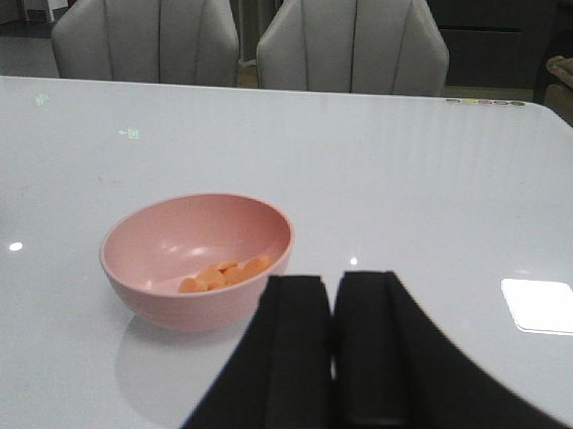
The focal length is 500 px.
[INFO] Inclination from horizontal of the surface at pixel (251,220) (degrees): 52
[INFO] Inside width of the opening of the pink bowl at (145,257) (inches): 5.2
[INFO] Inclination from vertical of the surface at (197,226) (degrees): 62
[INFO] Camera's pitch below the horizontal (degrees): 30
